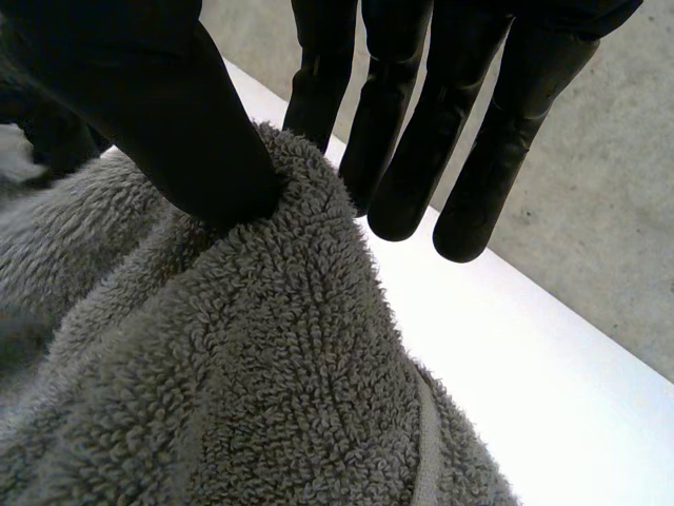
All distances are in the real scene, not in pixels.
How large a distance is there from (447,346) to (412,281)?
0.283 feet

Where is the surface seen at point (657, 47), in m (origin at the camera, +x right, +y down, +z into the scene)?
(0.386, -0.240, 0.491)

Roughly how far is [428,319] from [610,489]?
187 millimetres

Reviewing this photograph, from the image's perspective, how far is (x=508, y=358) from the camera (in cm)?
40.2

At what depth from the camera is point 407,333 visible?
358 mm

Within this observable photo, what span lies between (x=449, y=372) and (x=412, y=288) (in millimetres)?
106

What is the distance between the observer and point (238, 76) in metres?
0.786

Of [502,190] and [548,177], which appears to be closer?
[502,190]

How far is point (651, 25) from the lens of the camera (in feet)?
1.607

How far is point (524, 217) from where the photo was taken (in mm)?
611

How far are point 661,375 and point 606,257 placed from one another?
0.577ft

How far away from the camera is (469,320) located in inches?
16.78

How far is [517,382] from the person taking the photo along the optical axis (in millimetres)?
377

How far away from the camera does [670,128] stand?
499 millimetres

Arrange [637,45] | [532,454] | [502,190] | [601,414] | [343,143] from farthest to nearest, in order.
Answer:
1. [343,143]
2. [637,45]
3. [601,414]
4. [532,454]
5. [502,190]

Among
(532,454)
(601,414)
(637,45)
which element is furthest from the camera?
(637,45)

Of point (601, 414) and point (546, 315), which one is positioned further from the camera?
point (546, 315)

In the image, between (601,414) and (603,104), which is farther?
(603,104)

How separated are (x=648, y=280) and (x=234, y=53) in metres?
0.816

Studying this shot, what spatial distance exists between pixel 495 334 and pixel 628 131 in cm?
32.9

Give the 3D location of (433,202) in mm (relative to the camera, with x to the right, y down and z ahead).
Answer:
(164, -77, 681)

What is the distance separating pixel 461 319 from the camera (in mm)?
421

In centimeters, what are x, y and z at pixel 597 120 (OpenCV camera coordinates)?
(34.5, -16.8, 53.7)
